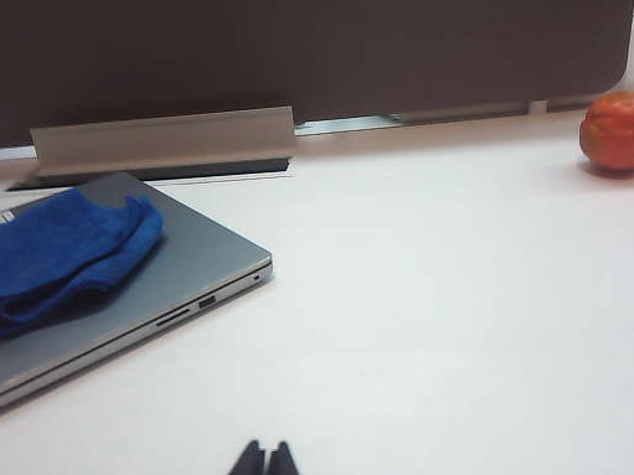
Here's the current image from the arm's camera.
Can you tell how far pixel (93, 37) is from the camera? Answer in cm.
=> It's roughly 72.8 centimetres from the lens.
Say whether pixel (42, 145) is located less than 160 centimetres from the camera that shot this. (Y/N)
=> Y
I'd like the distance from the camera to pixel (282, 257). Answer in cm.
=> Looks like 48.8 centimetres.
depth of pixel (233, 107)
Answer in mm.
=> About 760 millimetres.
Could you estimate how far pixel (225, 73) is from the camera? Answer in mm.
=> Looks like 736 millimetres.
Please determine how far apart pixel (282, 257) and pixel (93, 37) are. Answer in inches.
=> I get 17.4 inches.
